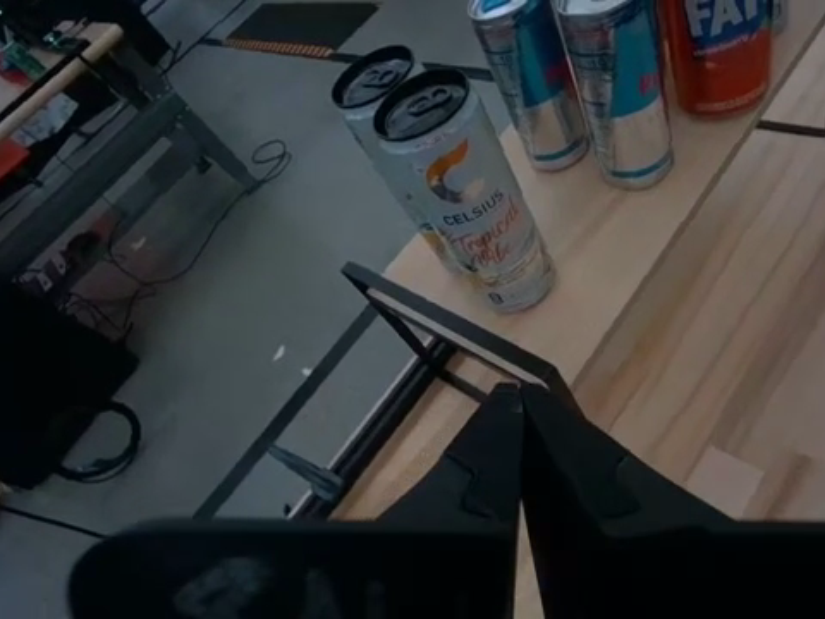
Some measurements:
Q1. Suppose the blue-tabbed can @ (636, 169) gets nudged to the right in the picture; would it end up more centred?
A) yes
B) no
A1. B)

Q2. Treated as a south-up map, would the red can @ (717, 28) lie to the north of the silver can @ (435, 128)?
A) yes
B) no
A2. B)

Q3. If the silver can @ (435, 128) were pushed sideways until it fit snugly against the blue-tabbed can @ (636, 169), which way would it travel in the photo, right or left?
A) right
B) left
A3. A)

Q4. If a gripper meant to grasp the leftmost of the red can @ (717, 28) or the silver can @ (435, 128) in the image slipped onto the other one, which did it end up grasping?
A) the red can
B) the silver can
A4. A)

